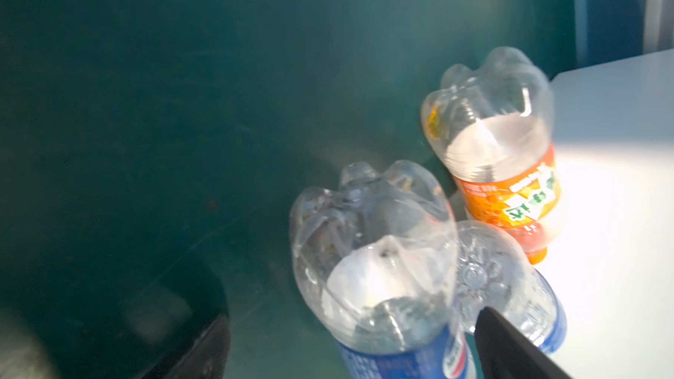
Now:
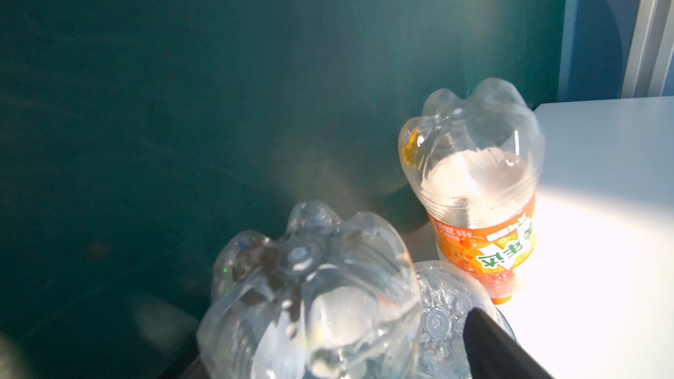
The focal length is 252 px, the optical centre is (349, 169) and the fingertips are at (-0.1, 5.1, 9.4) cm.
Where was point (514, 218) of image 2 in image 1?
[534, 167]
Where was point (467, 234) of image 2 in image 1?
[492, 188]
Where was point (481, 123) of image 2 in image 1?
[493, 86]
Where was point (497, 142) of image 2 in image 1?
[509, 100]
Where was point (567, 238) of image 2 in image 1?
[592, 189]
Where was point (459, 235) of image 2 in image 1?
[485, 191]
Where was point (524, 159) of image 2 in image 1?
[534, 111]
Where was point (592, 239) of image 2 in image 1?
[615, 184]
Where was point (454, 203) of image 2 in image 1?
[477, 160]
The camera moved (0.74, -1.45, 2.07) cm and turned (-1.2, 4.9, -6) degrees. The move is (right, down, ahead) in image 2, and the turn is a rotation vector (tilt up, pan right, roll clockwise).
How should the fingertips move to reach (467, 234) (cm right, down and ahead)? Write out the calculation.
Match in image 1: (492, 188)
Lens distortion: small
Without the rotation = (492, 188) rotated by (1.2, -4.9, 6) degrees = (462, 195)
Shift in y = 195 - 234 = -39 px
Pixels from centre = 195 - 169 = 26 px
Depth = (focal length * move down - pixels from centre * move ahead) / shift = (252 * (-1.45) - 26 * 2.07) / (-39) = (-365.4 - 53.82) / (-39) = -419.22 / (-39) = 10.7 cm
Right of the camera ≈ 5.0 cm
Down from the camera ≈ 2.6 cm
From the fingertips = (right, down, depth) - fingertips = (5.0, 2.6, 10.7) - (-0.1, 5.1, 9.4) = (5.1, -2.5, 1.3) cm
Between the fingers? no
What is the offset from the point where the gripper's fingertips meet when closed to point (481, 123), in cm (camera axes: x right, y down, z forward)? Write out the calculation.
Match in image 1: (493, 86)
Lens distortion: small, but non-square pixels can throw off triangulation
Estimated depth ≈ 9.8 cm
Right of the camera = (x - centre x) * depth / focal length = (481 - 349) * 9.8 / 252 = 5.1 cm
Down from the camera = (y - centre y) * depth / focal length = (123 - 169) * 9.8 / 252 = -1.8 cm
From the fingertips = (right, down, depth) - fingertips = (5.1, -1.8, 9.8) - (-0.1, 5.1, 9.4) = (5.2, -6.9, 0.4) cm
Between the fingers? no
